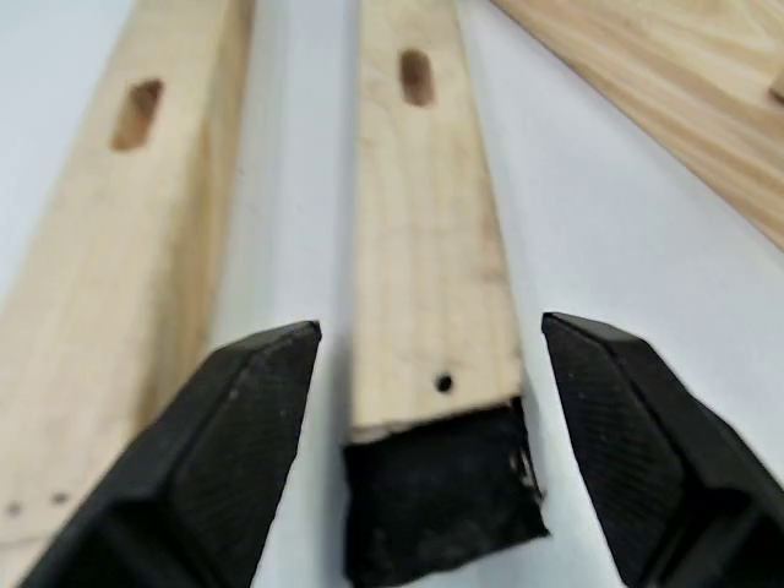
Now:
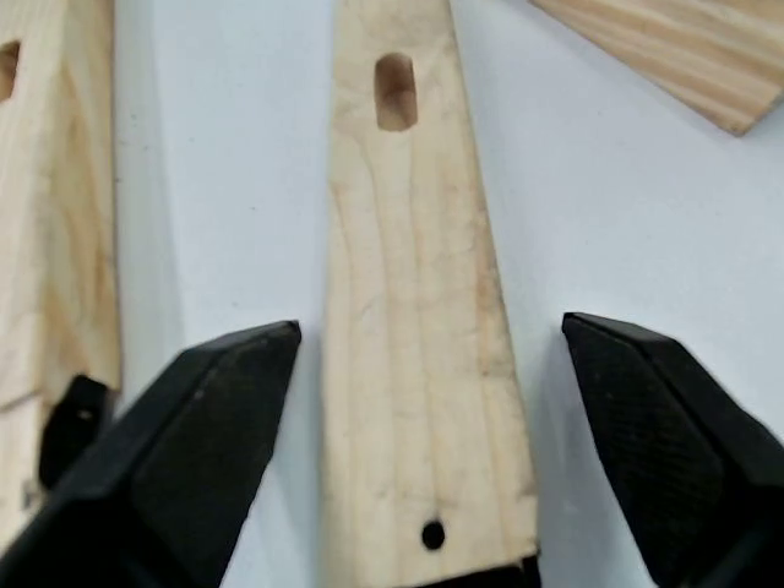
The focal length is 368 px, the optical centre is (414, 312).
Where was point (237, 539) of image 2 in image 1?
on the gripper
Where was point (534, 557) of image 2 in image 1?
on the gripper
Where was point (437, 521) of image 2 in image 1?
moved
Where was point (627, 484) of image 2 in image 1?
on the gripper
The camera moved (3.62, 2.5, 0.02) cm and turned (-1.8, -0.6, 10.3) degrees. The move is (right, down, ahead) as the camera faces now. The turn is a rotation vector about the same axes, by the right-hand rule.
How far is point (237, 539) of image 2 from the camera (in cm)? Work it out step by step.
In image 1: it moves with the camera, so can't triangulate
Depth by eye: about 7.2 cm
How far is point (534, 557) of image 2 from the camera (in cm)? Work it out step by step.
In image 1: it moves with the camera, so can't triangulate
Depth by eye: about 6.5 cm
